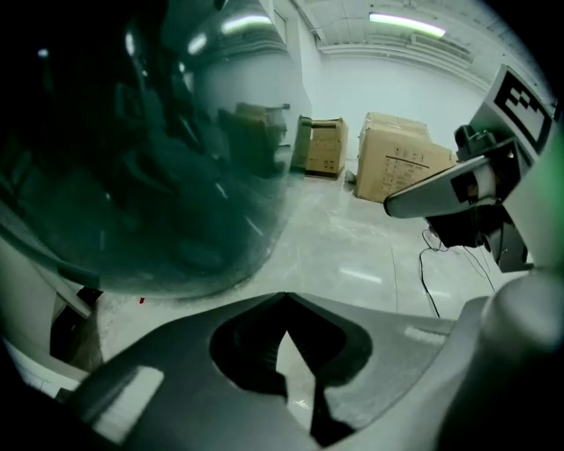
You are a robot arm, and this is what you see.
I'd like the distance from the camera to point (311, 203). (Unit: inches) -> 30.3 in
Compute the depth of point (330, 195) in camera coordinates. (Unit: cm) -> 85.7 cm
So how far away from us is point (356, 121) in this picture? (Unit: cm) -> 219.1 cm
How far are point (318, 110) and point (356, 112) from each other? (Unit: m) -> 0.937 m
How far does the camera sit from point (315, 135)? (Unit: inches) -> 39.0 in
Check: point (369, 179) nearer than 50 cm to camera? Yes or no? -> No
